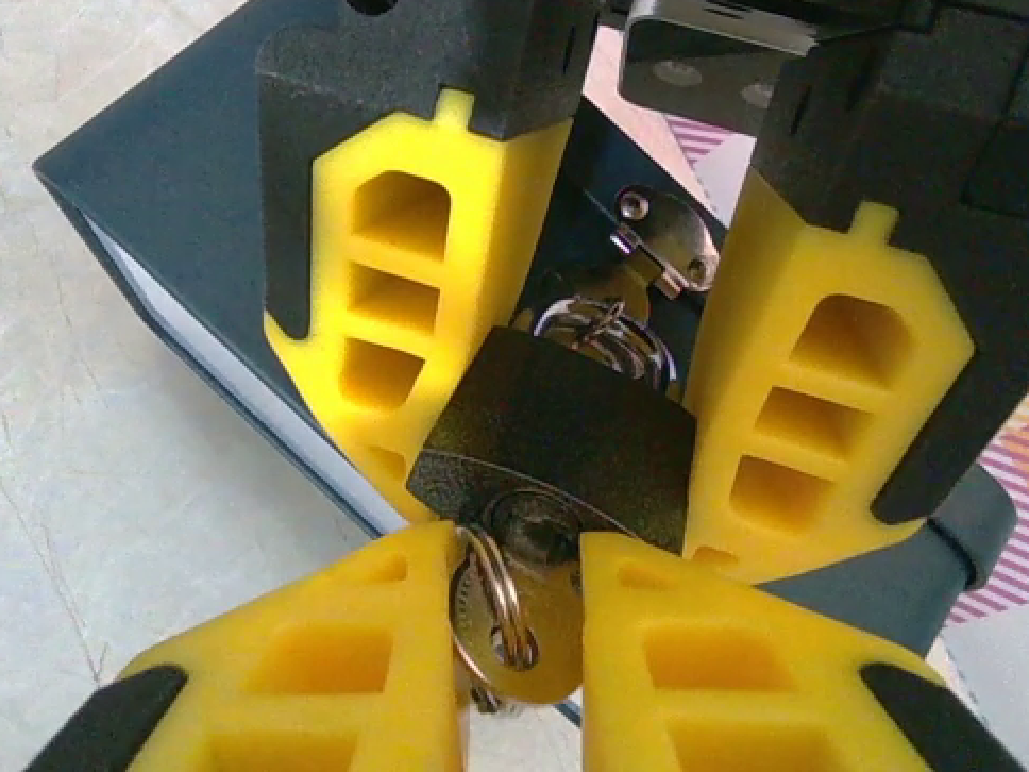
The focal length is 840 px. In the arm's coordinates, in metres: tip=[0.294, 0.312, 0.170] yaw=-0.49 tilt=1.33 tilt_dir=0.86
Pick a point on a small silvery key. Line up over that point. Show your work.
Small silvery key: at (528, 634)
Spot straight below the gripper: (520, 579)
Offset right in the image ≈ 0.000 m
Offset up in the image ≈ -0.007 m
Image right, in the arm's axes = (cos(yaw), sin(yaw)) = (cos(-0.49), sin(-0.49)) = (0.882, -0.471)
Image up, in the arm's axes = (-sin(yaw), cos(yaw)) = (0.471, 0.882)
Move = offset right × image right + offset up × image up = 0.000 × (0.882, -0.471) + (-0.007) × (0.471, 0.882) = (-0.003, -0.006) m
Target = tip + move = (0.294, 0.312) + (-0.003, -0.006) = (0.291, 0.306) m
Length of the move = √((-0.003)² + (-0.006)²) = 0.007 m
Already lined up (within 0.02 m)? 0.007 < 0.02, so yes
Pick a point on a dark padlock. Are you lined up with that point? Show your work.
Dark padlock: at (560, 422)
Spot straight below the gripper: (520, 579)
Offset right in the image ≈ -0.003 m
Offset up in the image ≈ 0.014 m
Image right, in the arm's axes = (cos(yaw), sin(yaw)) = (cos(-0.49), sin(-0.49)) = (0.882, -0.471)
Image up, in the arm's axes = (-sin(yaw), cos(yaw)) = (0.471, 0.882)
Move = offset right × image right + offset up × image up = -0.003 × (0.882, -0.471) + 0.014 × (0.471, 0.882) = (0.004, 0.014) m
Target = tip + move = (0.294, 0.312) + (0.004, 0.014) = (0.298, 0.326) m
Length of the move = √(0.004² + 0.014²) = 0.015 m
Lined up (within 0.02 m)? 0.015 < 0.02, so yes
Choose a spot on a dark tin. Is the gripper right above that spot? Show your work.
Dark tin: at (188, 209)
Spot straight below the gripper: (520, 579)
Offset right in the image ≈ -0.041 m
Offset up in the image ≈ 0.061 m
Image right, in the arm's axes = (cos(yaw), sin(yaw)) = (cos(-0.49), sin(-0.49)) = (0.882, -0.471)
Image up, in the arm's axes = (-sin(yaw), cos(yaw)) = (0.471, 0.882)
Move = offset right × image right + offset up × image up = -0.041 × (0.882, -0.471) + 0.061 × (0.471, 0.882) = (-0.007, 0.073) m
Target = tip + move = (0.294, 0.312) + (-0.007, 0.073) = (0.287, 0.385) m
Length of the move = √((-0.007)² + 0.073²) = 0.073 m
Lined up (within 0.02 m)? 0.073 ≥ 0.02, so no
